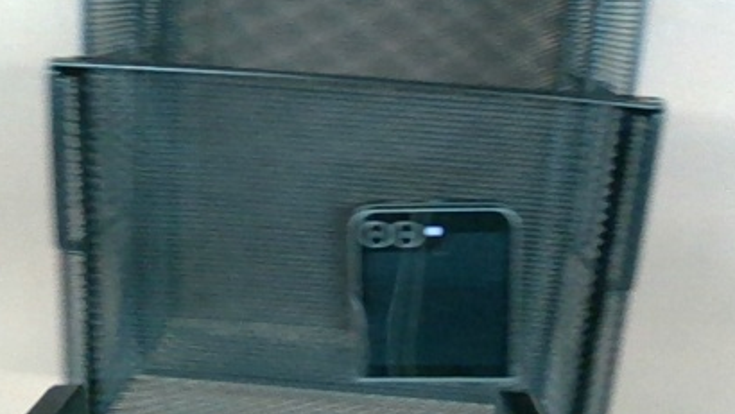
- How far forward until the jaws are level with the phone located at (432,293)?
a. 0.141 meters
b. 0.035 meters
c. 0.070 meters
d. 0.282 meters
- a
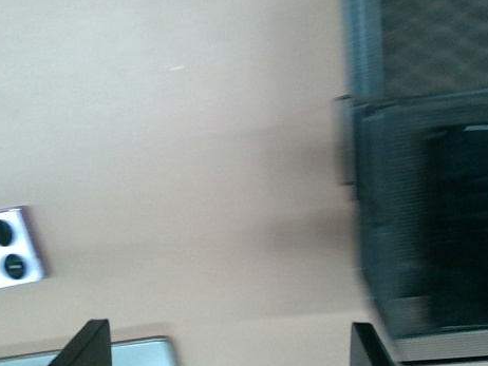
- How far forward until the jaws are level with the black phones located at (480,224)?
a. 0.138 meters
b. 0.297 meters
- a
